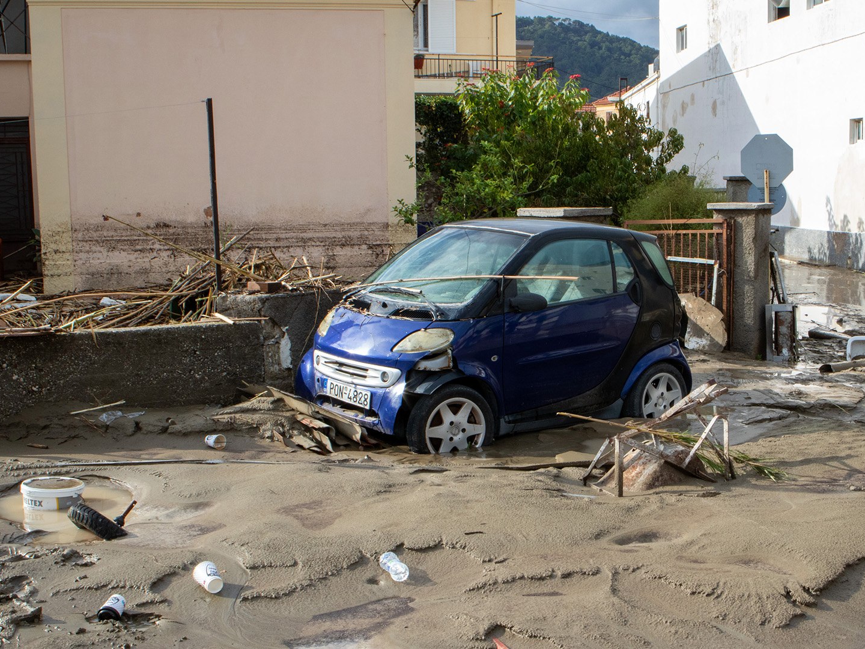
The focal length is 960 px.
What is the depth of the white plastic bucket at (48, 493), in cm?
474.2
